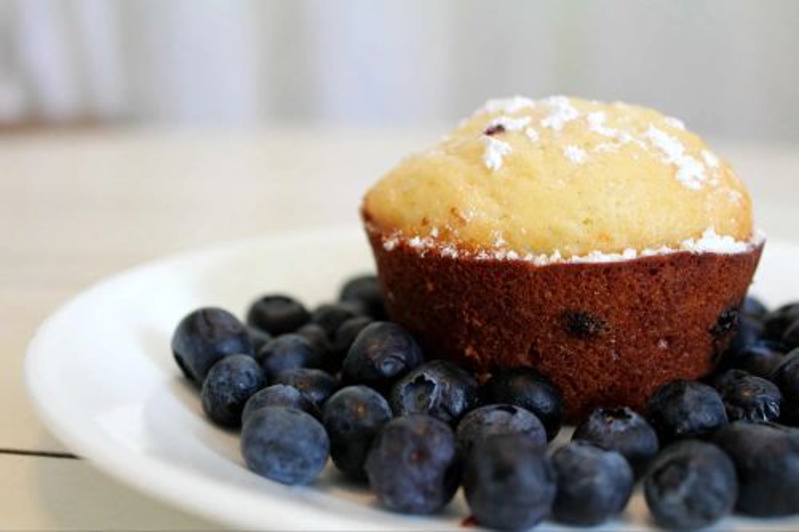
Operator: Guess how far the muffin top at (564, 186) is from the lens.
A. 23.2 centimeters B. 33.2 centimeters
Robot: A. 23.2 centimeters
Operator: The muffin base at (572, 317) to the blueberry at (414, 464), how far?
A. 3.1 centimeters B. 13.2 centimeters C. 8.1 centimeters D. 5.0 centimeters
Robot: D. 5.0 centimeters
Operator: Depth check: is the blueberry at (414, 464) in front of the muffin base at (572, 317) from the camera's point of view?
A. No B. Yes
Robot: B. Yes
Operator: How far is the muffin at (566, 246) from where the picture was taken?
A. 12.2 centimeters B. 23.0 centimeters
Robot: B. 23.0 centimeters
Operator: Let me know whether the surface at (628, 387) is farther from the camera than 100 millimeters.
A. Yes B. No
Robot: A. Yes
